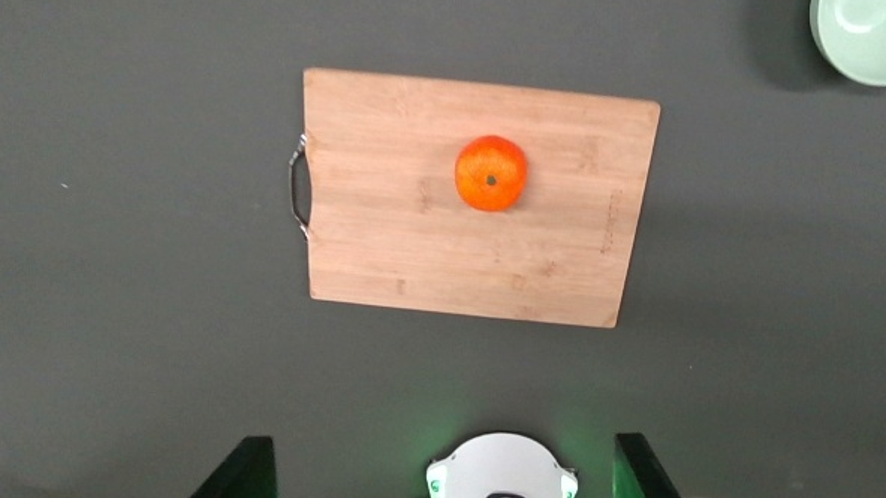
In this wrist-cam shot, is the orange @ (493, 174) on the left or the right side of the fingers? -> Right.
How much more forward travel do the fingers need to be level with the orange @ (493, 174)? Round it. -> Around 14 inches forward.
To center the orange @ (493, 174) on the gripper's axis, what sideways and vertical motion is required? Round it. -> Move the gripper 1 inch right and 4 inches up.
